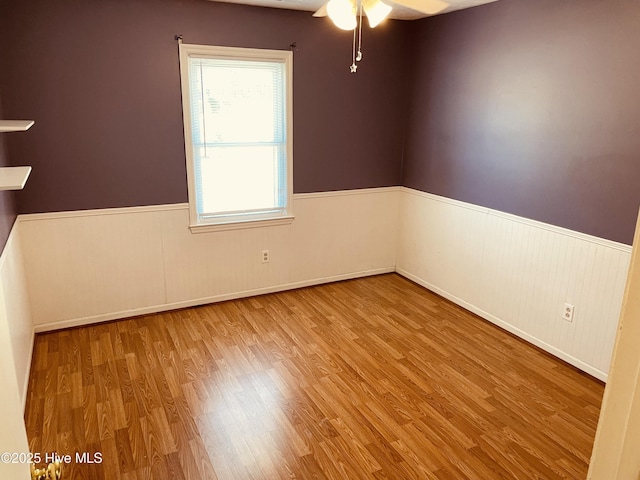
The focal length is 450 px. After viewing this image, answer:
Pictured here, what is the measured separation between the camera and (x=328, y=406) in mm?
2723

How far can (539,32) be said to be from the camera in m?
3.17

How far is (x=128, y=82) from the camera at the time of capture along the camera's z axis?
3.47 metres

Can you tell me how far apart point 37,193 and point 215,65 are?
5.53 feet

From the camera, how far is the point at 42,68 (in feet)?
10.5

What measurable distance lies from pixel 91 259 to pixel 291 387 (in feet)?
6.44

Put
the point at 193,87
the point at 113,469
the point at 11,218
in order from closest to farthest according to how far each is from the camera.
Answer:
the point at 113,469 → the point at 11,218 → the point at 193,87

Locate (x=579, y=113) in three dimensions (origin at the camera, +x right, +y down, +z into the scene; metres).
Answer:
(1.70, -0.83, 2.98)

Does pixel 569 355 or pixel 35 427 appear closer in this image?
pixel 35 427

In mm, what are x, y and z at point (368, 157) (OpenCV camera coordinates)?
(488, -830, 4574)

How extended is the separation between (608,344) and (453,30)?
2759 millimetres

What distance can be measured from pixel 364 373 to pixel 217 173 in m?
2.10

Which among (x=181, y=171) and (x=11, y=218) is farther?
(x=181, y=171)

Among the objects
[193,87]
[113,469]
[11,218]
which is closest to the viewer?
[113,469]

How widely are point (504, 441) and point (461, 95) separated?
2770mm

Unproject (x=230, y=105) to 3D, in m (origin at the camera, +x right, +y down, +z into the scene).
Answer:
(-0.76, -1.14, 3.86)

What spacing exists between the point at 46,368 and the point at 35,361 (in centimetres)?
16

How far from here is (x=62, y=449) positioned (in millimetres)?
2355

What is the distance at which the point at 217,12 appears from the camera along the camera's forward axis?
3.61 m

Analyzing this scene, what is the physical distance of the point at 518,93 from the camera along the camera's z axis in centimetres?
339

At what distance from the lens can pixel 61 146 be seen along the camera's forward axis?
3.37 metres

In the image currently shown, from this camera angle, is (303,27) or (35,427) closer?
(35,427)

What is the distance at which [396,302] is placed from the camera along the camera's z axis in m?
4.26
